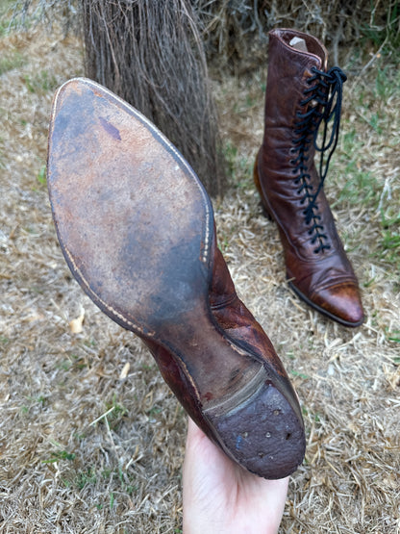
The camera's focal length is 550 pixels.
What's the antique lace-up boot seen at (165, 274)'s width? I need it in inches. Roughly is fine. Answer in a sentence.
The antique lace-up boot seen at (165, 274) has a width of 3 in.
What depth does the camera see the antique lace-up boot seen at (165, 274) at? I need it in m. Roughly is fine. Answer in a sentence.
The estimated depth of the antique lace-up boot seen at (165, 274) from the camera is 0.30 m.
